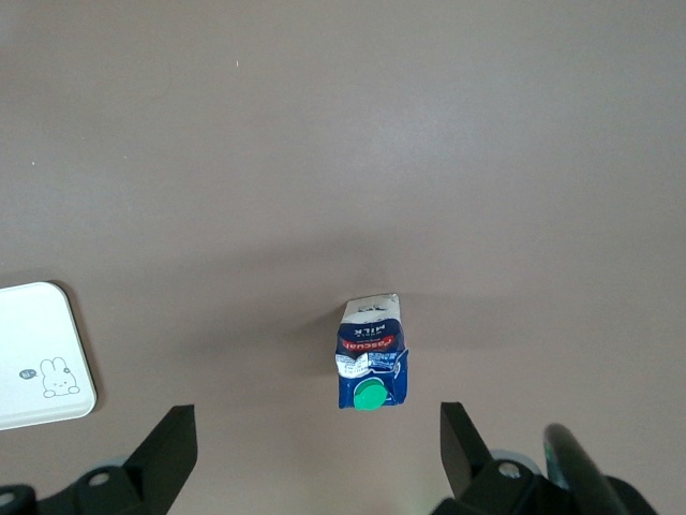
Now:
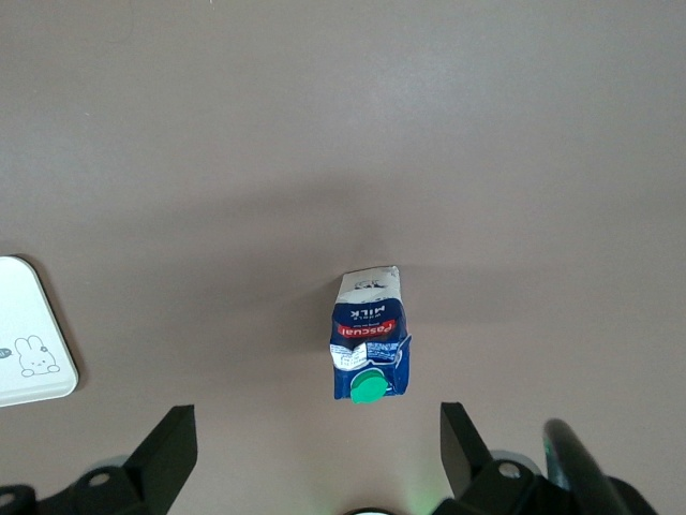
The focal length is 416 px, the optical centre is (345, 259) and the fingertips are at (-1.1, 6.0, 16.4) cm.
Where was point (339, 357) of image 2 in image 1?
[343, 366]
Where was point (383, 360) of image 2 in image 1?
[383, 369]
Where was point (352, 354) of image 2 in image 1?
[355, 363]
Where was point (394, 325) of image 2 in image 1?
[393, 340]
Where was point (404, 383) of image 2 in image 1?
[403, 394]
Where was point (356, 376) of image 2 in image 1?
[359, 384]
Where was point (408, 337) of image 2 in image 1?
[406, 350]
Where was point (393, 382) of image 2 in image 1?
[393, 392]
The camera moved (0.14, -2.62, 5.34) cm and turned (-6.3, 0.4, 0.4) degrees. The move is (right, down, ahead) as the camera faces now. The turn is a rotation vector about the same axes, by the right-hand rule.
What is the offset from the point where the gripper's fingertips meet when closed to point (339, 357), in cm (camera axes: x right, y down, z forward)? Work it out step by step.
Same point in image 1: (343, 366)
Lens distortion: small
Without the rotation = (343, 366) rotated by (6.3, -0.4, -0.4) degrees = (341, 318)
Disparity in y = 318 - 357 = -39 px
Pixels from centre = 318 - 259 = 59 px
Depth = (focal length · move down - pixels from centre · move ahead) / disparity = (416 · (-2.62) - 59 · 5.34) / (-39) = (-1089.92 - 315.06) / (-39) = -1404.98 / (-39) = 36.0 cm
Right of the camera = (x - centre x) · depth / focal length = (339 - 345) · 36.0 / 416 = -0.5 cm
Down from the camera = (y - centre y) · depth / focal length = (357 - 259) · 36.0 / 416 = 8.5 cm
From the fingertips = (right, down, depth) - fingertips = (-0.5, 8.5, 36.0) - (-1.1, 6.0, 16.4) = (0.6, 2.5, 19.6) cm
Between the fingers? no
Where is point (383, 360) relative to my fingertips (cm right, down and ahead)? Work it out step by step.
Same point in image 1: (383, 369)
Lens distortion: small
Without the rotation = (383, 369) rotated by (6.3, -0.4, -0.4) degrees = (380, 321)
Disparity in y = 321 - 360 = -39 px
Pixels from centre = 321 - 259 = 62 px
Depth = (focal length · move down - pixels from centre · move ahead) / disparity = (416 · (-2.62) - 62 · 5.34) / (-39) = (-1089.92 - 331.08) / (-39) = -1421 / (-39) = 36.4 cm
Right of the camera = (x - centre x) · depth / focal length = (383 - 345) · 36.4 / 416 = 3.3 cm
Down from the camera = (y - centre y) · depth / focal length = (360 - 259) · 36.4 / 416 = 8.8 cm
From the fingertips = (right, down, depth) - fingertips = (3.3, 8.8, 36.4) - (-1.1, 6.0, 16.4) = (4.4, 2.8, 20.0) cm
Between the fingers? no
